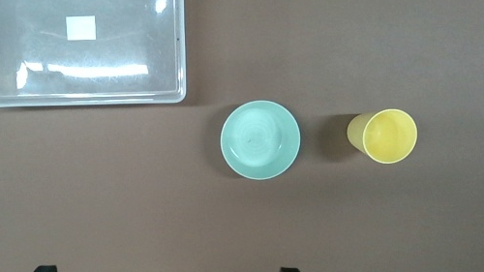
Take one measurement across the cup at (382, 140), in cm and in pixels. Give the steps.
Real size ≈ 7.5 cm
Edge pixels: (382, 110), (382, 163)
Size in pixels = 163 - 110 = 53 px
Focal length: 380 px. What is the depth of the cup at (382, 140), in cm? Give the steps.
Distance from the camera = focal length * real size / size in pixels = 380 * 7.5 / 53 = 53.8 cm
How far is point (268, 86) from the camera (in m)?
0.597
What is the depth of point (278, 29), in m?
0.584
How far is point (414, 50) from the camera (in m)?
0.587
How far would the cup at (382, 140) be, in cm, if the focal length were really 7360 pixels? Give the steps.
Distance from the camera = focal length * real size / size in pixels = 7360 * 7.5 / 53 = 1041.5 cm
